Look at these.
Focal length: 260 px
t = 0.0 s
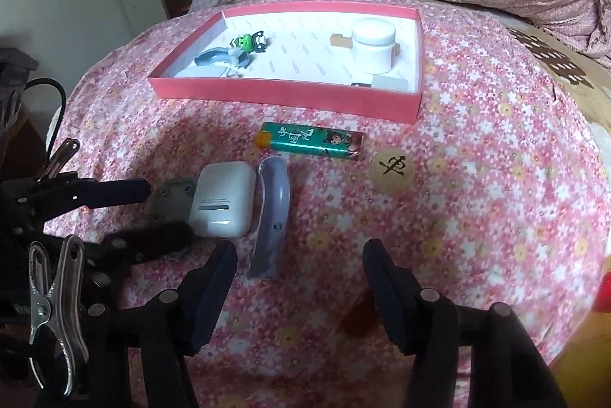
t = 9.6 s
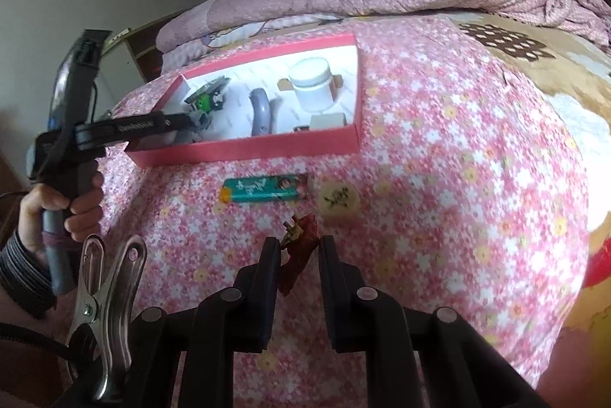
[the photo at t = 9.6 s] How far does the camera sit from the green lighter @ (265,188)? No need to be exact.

From the look of it, the green lighter @ (265,188) is 21 cm from the camera.

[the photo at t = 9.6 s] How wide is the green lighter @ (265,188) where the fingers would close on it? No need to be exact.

A grasp on the green lighter @ (265,188) requires a jaw opening of about 2 cm.

